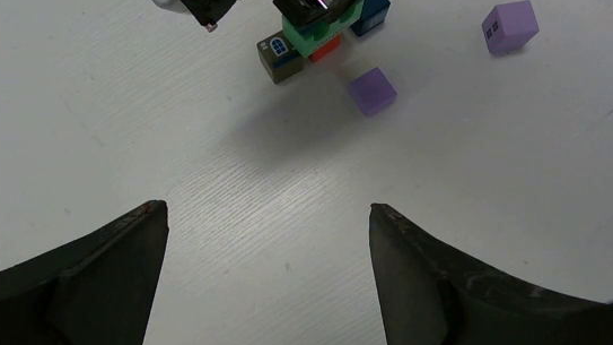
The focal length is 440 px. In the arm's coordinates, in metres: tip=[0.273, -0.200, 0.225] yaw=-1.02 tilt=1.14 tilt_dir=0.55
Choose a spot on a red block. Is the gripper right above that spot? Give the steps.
Red block: at (331, 45)
Going straight down, the gripper lands at: (279, 251)
Offset right in the image: about 0.045 m
Offset up in the image: about 0.173 m
Image right, in the arm's axes = (cos(yaw), sin(yaw)) = (cos(-1.02), sin(-1.02)) = (0.523, -0.852)
Image up, in the arm's axes = (-sin(yaw), cos(yaw)) = (0.852, 0.523)
Move = offset right * image right + offset up * image up = 0.045 * (0.523, -0.852) + 0.173 * (0.852, 0.523) = (0.171, 0.052) m
Target = tip + move = (0.273, -0.200) + (0.171, 0.052) = (0.444, -0.148) m
Length of the move = sqrt(0.171^2 + 0.052^2) = 0.179 m
Lined up (within 0.02 m)? 0.179 >= 0.02, so no
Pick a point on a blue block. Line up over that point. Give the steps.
Blue block: at (376, 6)
Going straight down, the gripper lands at: (279, 251)
Offset right in the image: about 0.082 m
Offset up in the image: about 0.198 m
Image right, in the arm's axes = (cos(yaw), sin(yaw)) = (cos(-1.02), sin(-1.02)) = (0.523, -0.852)
Image up, in the arm's axes = (-sin(yaw), cos(yaw)) = (0.852, 0.523)
Move = offset right * image right + offset up * image up = 0.082 * (0.523, -0.852) + 0.198 * (0.852, 0.523) = (0.212, 0.034) m
Target = tip + move = (0.273, -0.200) + (0.212, 0.034) = (0.485, -0.166) m
Length of the move = sqrt(0.212^2 + 0.034^2) = 0.215 m
Lined up before the move (within 0.02 m)? 0.215 >= 0.02, so no
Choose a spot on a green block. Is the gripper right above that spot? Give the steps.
Green block: at (308, 42)
Going straight down, the gripper lands at: (279, 251)
Offset right in the image: about 0.023 m
Offset up in the image: about 0.155 m
Image right, in the arm's axes = (cos(yaw), sin(yaw)) = (cos(-1.02), sin(-1.02)) = (0.523, -0.852)
Image up, in the arm's axes = (-sin(yaw), cos(yaw)) = (0.852, 0.523)
Move = offset right * image right + offset up * image up = 0.023 * (0.523, -0.852) + 0.155 * (0.852, 0.523) = (0.144, 0.061) m
Target = tip + move = (0.273, -0.200) + (0.144, 0.061) = (0.417, -0.139) m
Length of the move = sqrt(0.144^2 + 0.061^2) = 0.156 m
Lined up (within 0.02 m)? 0.156 >= 0.02, so no
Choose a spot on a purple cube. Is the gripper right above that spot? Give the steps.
Purple cube: at (509, 27)
Going straight down, the gripper lands at: (279, 251)
Offset right in the image: about 0.189 m
Offset up in the image: about 0.175 m
Image right, in the arm's axes = (cos(yaw), sin(yaw)) = (cos(-1.02), sin(-1.02)) = (0.523, -0.852)
Image up, in the arm's axes = (-sin(yaw), cos(yaw)) = (0.852, 0.523)
Move = offset right * image right + offset up * image up = 0.189 * (0.523, -0.852) + 0.175 * (0.852, 0.523) = (0.248, -0.070) m
Target = tip + move = (0.273, -0.200) + (0.248, -0.070) = (0.521, -0.270) m
Length of the move = sqrt(0.248^2 + (-0.070)^2) = 0.258 m
Lined up (within 0.02 m)? 0.258 >= 0.02, so no
